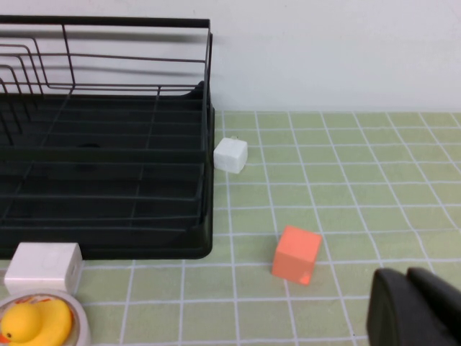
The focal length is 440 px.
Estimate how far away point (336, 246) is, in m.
0.450
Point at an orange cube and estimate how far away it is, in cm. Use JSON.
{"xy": [298, 246], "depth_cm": 39.1}
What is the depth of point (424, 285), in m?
0.103
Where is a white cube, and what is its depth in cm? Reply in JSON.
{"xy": [231, 151], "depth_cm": 51.8}
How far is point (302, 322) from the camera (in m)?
0.379
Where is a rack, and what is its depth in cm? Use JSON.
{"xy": [108, 120], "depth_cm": 56.2}
